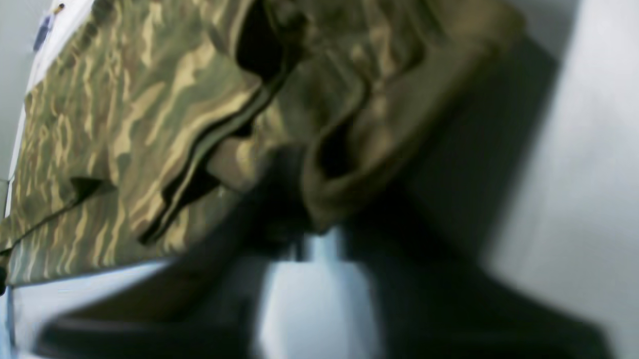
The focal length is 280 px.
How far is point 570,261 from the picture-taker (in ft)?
0.290

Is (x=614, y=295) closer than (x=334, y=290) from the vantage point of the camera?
Yes

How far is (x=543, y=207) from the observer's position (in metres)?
0.094

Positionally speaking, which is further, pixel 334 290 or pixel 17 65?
pixel 17 65

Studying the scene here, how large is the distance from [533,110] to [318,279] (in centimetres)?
11.3

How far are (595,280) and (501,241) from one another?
0.026 meters

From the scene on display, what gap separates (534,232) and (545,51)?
66 mm

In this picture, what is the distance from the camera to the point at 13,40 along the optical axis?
52.9 cm

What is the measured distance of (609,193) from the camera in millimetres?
86

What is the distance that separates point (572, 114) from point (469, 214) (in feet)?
0.157

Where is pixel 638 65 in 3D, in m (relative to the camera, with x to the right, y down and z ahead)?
(0.102, -0.036, 0.086)

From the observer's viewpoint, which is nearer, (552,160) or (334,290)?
(552,160)

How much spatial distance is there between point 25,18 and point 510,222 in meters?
0.845

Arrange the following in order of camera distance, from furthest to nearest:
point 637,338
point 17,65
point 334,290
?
point 17,65
point 334,290
point 637,338

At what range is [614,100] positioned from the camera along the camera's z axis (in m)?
0.088

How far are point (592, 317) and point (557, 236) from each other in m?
0.025

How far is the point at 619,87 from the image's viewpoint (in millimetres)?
88

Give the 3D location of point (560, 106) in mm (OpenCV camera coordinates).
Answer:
(84, -25, 96)

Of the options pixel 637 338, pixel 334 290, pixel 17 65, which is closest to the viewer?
pixel 637 338

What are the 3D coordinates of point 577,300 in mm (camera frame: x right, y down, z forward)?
(81, 38, 86)

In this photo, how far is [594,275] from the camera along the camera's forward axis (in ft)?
0.279

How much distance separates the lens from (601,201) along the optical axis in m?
0.086

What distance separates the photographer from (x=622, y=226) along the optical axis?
0.272ft
